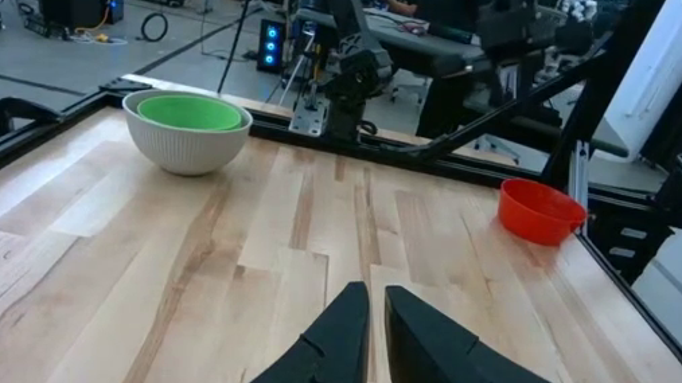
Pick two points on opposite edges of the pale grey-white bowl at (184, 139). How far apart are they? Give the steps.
Actual span ≈ 12.9 cm
Edge pixels: (125, 118), (241, 147)
Apparent span = √((241 − 125)² + (147 − 118)²) = 120 px
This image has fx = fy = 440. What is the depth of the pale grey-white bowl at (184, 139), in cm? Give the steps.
Distance = focal length × actual span / apparent span = 440 × 12.9 / 120 = 47.3 cm
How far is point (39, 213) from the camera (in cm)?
41.2
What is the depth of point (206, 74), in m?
3.771
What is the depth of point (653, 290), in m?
2.310
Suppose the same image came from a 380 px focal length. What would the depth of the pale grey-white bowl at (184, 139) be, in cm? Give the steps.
Distance = focal length × actual span / apparent span = 380 × 12.9 / 120 = 40.9 cm
